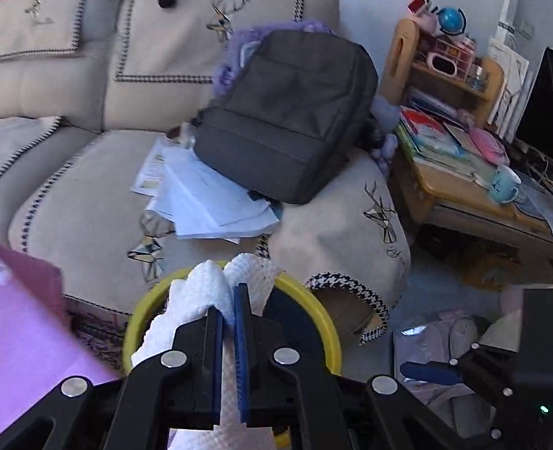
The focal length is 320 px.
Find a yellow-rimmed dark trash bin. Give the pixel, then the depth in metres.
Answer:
[320,318], 0.358 metres

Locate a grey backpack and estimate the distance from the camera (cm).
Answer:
[292,112], 64.9 cm

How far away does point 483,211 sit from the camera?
735 millimetres

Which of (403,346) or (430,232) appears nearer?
(403,346)

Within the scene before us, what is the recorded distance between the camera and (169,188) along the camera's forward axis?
609 mm

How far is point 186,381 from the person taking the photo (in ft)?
0.227

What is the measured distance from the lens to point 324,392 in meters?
0.064

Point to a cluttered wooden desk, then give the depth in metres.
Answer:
[482,190], 0.763 metres

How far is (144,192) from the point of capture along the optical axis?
2.308ft

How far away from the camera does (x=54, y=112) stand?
0.902 meters

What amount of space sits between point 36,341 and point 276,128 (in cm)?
57.5

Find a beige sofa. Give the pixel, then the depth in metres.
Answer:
(46, 97), 0.873 metres

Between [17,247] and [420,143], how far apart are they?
3.563 feet

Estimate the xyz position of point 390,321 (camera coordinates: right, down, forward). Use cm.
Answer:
(47.1, 38.2, 117.7)

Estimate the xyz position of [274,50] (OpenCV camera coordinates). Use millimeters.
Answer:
(9, -425, 693)

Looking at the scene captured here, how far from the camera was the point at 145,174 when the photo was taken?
0.747 metres

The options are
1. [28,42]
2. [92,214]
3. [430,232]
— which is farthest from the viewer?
[430,232]

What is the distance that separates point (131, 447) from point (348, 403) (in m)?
0.050

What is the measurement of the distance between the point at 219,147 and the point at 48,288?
0.462m

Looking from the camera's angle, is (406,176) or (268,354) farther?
(406,176)

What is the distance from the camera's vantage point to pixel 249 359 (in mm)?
77
